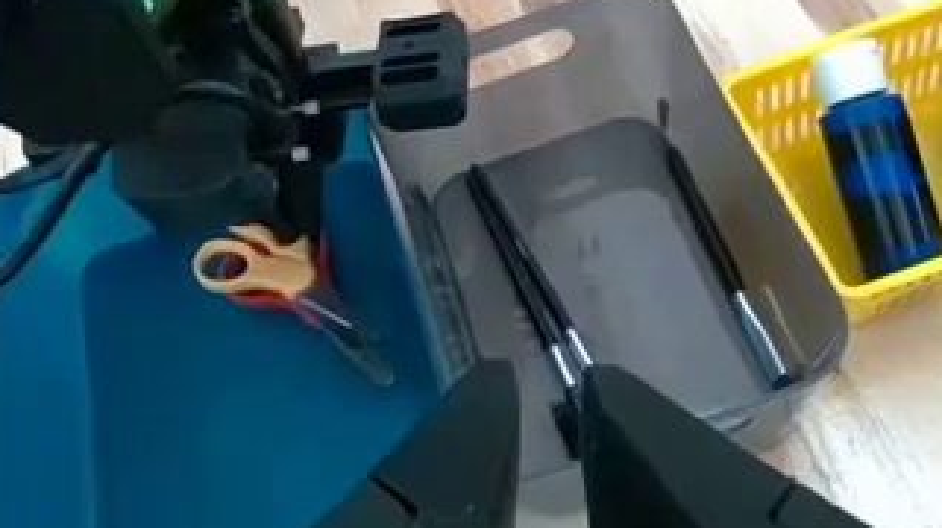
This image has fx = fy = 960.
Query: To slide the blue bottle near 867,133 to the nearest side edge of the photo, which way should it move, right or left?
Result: Right
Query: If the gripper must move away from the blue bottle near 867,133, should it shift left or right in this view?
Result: Left
